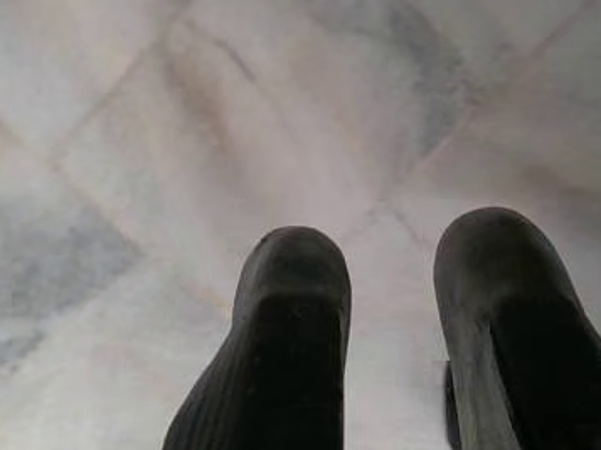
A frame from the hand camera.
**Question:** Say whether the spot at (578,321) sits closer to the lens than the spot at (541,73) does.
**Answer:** Yep.

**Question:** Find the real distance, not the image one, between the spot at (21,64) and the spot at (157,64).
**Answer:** 14.3 centimeters.

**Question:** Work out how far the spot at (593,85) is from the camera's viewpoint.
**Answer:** 63.5 centimeters.

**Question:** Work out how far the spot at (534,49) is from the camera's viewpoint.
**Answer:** 64.3 centimeters.

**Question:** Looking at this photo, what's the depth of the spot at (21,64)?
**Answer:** 71.9 centimeters.

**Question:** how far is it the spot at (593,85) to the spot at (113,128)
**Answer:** 46.9 centimeters.

